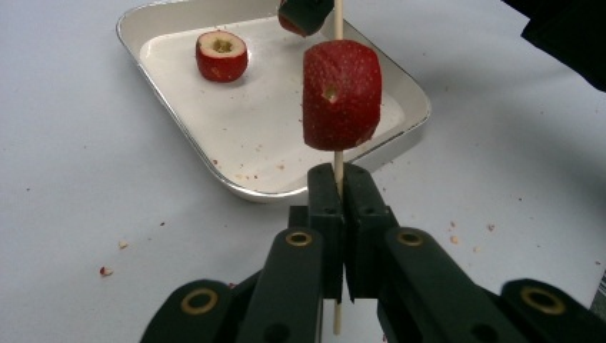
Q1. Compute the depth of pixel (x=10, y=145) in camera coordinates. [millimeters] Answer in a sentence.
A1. Pixel (x=10, y=145) has a depth from the camera of 133 millimeters.

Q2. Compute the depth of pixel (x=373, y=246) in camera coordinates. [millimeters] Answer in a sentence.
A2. Pixel (x=373, y=246) has a depth from the camera of 71 millimeters.

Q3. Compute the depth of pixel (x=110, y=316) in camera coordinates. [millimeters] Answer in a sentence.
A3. Pixel (x=110, y=316) has a depth from the camera of 107 millimeters.

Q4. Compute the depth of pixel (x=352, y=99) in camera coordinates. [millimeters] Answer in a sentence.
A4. Pixel (x=352, y=99) has a depth from the camera of 70 millimeters.

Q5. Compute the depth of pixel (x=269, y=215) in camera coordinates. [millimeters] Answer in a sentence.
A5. Pixel (x=269, y=215) has a depth from the camera of 144 millimeters.

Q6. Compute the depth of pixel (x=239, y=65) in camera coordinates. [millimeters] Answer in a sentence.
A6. Pixel (x=239, y=65) has a depth from the camera of 175 millimeters.

